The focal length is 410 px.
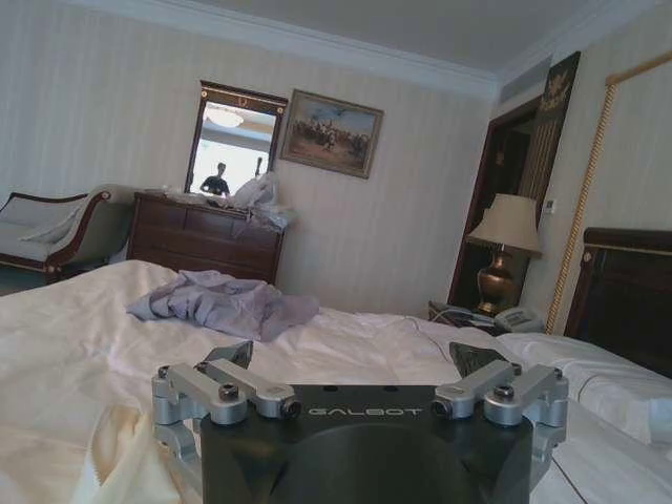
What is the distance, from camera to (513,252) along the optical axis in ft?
7.933

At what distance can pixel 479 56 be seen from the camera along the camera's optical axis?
330.6cm

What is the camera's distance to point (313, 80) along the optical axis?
11.565ft

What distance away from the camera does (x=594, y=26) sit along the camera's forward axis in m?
2.358

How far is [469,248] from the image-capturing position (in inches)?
141.05

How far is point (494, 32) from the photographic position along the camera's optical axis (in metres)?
2.898

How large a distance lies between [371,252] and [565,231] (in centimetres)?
172.7

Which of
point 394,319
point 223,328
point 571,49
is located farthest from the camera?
point 571,49

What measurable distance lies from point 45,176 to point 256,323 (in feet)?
10.872

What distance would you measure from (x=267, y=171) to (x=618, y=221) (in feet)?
8.429

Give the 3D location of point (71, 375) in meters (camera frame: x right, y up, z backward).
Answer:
(-0.463, -0.216, -0.730)

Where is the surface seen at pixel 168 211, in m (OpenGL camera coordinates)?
(-1.224, 0.326, -3.101)

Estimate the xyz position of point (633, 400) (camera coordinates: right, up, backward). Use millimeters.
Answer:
(841, -406, -1132)

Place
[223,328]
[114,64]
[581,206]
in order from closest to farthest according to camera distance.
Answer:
[223,328], [581,206], [114,64]

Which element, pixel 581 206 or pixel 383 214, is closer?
pixel 581 206

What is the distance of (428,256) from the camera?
146.51 inches

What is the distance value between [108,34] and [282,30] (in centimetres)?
144.7

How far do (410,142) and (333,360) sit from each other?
2900 millimetres

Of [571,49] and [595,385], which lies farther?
[571,49]

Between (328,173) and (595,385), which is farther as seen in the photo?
(328,173)

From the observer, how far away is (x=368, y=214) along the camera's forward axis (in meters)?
3.663

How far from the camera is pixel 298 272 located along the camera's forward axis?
3694mm

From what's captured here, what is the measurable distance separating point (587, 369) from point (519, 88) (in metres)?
2.524
